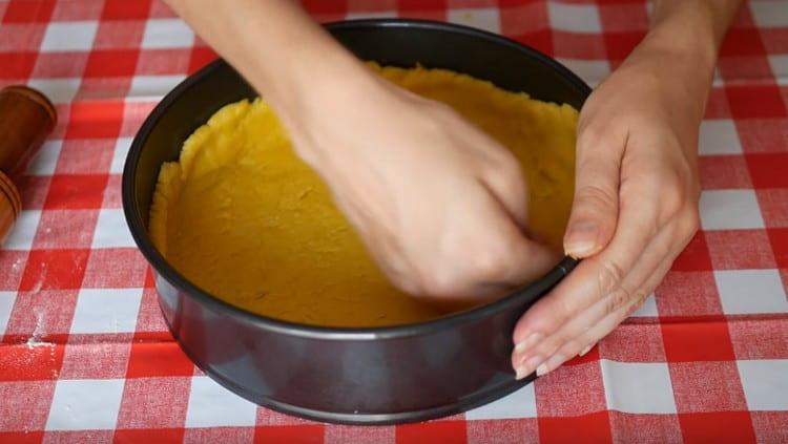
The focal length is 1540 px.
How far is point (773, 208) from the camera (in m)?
0.832
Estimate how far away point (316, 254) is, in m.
0.798
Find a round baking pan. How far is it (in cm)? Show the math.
Pixel: (347, 354)
Opposite edges: (296, 414), (426, 23)
Span in pixels = √((426 - 296)² + (414 - 23)²) = 412 px
True span ≈ 19.4 cm
Depth = focal length · true span / span in pixels = 1540 · 19.4 / 412 = 72.5 cm
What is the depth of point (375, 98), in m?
0.658
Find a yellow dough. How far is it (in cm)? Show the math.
Pixel: (295, 213)
Opposite edges: (157, 245), (573, 147)
Span in pixels = √((573 - 157)² + (245 - 147)²) = 427 px
True span ≈ 22.7 cm
Depth = focal length · true span / span in pixels = 1540 · 22.7 / 427 = 81.9 cm
